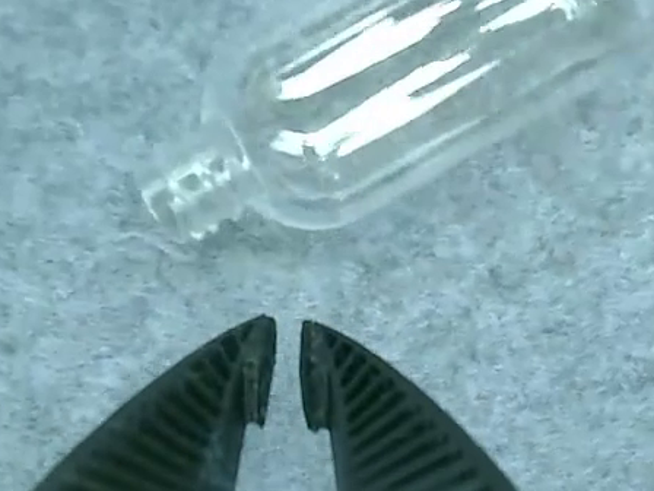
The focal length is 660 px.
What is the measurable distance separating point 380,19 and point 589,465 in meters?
0.130

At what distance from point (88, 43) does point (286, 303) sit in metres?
0.070

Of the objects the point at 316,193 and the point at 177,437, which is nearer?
the point at 177,437

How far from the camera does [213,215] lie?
0.144 metres

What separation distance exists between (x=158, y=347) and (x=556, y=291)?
0.097 metres

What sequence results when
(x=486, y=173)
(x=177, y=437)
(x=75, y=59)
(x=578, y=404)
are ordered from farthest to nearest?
(x=578, y=404)
(x=486, y=173)
(x=75, y=59)
(x=177, y=437)

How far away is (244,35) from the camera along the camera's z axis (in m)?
0.133

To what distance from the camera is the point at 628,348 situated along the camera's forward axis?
0.563 feet

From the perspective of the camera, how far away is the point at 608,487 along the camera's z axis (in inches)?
7.26

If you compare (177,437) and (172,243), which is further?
(172,243)

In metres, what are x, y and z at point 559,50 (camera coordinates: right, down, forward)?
(0.052, -0.043, 0.144)

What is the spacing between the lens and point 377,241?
0.152 m

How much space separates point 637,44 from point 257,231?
95 millimetres

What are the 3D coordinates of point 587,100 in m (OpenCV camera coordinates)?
(0.059, -0.033, 0.149)

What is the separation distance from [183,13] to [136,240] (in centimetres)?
4.9

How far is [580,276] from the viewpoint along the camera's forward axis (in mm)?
163

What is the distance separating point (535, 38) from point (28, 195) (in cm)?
11.3

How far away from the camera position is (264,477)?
0.168 m

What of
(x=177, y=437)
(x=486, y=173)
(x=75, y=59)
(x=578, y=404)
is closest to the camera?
(x=177, y=437)

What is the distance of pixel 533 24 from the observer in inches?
5.55

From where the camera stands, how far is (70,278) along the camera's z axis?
0.471 feet

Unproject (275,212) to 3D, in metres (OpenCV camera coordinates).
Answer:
(-0.012, -0.007, 0.146)

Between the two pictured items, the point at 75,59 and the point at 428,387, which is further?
the point at 428,387
